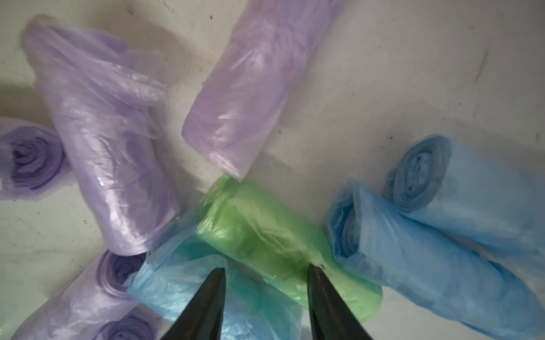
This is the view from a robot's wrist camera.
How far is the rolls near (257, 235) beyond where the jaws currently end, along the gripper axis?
0.4 inches
